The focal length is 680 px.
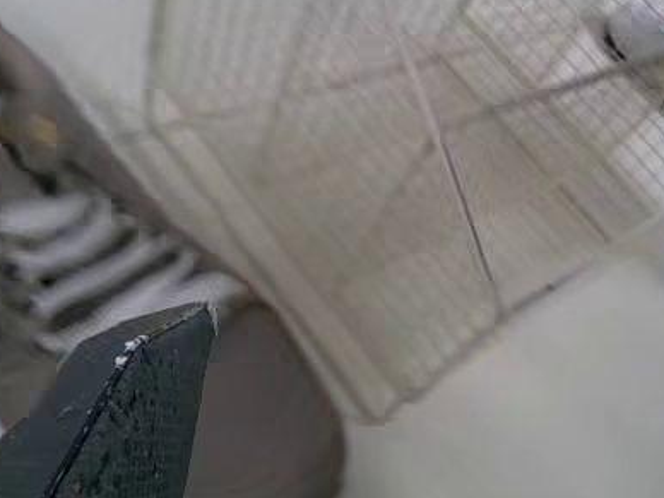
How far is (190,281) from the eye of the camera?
25.7 centimetres

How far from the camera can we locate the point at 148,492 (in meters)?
0.08

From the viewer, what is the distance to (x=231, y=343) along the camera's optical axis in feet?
0.83

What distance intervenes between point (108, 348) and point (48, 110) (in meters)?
0.20

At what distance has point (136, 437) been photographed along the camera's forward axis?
0.239 feet

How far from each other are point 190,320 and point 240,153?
29.9cm

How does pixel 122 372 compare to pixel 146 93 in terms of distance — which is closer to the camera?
pixel 122 372

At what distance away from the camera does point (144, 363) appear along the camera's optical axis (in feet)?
0.25

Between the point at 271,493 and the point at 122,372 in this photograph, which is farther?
the point at 271,493

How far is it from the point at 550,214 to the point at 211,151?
0.22 metres

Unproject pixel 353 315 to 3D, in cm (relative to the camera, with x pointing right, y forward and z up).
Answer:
(1.2, 34.3, -3.4)

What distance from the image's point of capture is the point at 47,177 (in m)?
0.25

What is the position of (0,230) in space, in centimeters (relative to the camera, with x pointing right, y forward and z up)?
(-10.9, 23.3, 0.6)

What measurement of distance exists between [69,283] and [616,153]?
41.9 centimetres

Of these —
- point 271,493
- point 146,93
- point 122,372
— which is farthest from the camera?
point 146,93

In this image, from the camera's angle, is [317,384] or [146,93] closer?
[317,384]

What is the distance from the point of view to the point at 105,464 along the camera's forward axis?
6.6cm

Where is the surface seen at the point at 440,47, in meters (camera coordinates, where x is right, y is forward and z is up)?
(0.082, 0.503, 0.150)

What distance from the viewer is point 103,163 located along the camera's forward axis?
268mm

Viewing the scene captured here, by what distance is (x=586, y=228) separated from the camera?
0.45 meters

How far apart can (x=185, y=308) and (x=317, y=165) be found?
30.6 centimetres

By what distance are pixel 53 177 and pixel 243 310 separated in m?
0.08

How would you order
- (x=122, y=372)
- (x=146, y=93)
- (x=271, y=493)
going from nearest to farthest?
(x=122, y=372) < (x=271, y=493) < (x=146, y=93)
